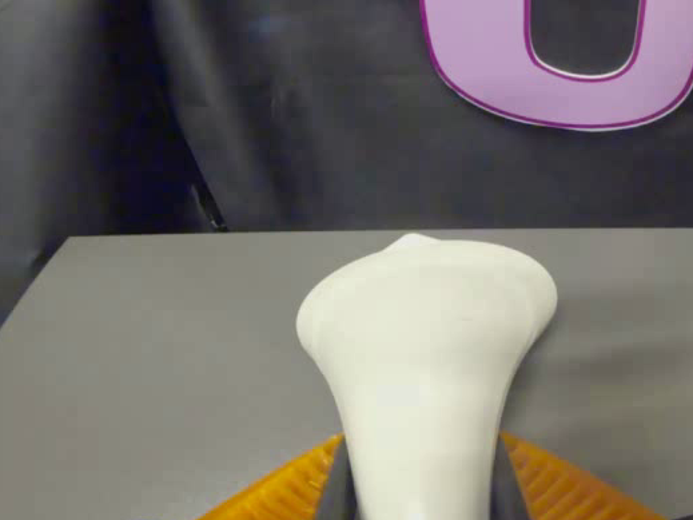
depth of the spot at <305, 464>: 12.1 cm
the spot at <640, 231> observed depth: 22.6 cm
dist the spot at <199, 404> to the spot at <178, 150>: 36.5 cm
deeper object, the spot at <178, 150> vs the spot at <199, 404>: the spot at <178, 150>
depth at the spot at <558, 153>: 43.3 cm
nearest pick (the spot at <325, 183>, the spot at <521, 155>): the spot at <521, 155>
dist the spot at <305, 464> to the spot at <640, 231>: 24.0 cm
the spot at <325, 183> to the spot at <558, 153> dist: 28.1 cm
